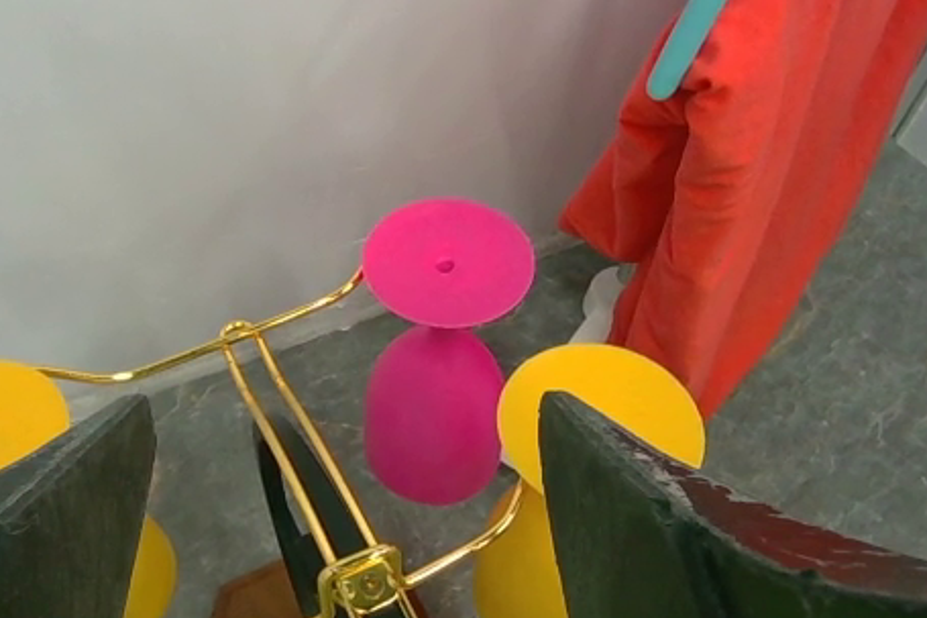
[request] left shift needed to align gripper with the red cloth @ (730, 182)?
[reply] No.
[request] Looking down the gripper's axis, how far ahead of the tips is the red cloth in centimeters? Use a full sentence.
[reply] Measured along the approach axis, the fingertips are short of the red cloth by 16.6 cm.
